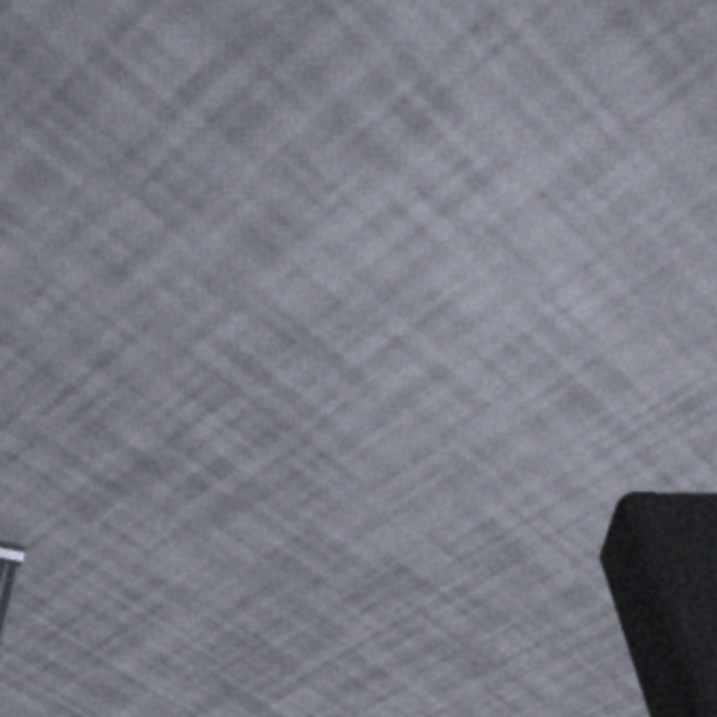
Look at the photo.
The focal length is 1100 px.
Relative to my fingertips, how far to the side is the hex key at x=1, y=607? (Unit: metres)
left by 0.052 m

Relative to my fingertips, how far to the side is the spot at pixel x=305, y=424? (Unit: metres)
right by 0.027 m

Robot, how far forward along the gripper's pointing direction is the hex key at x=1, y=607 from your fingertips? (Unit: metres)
0.103 m

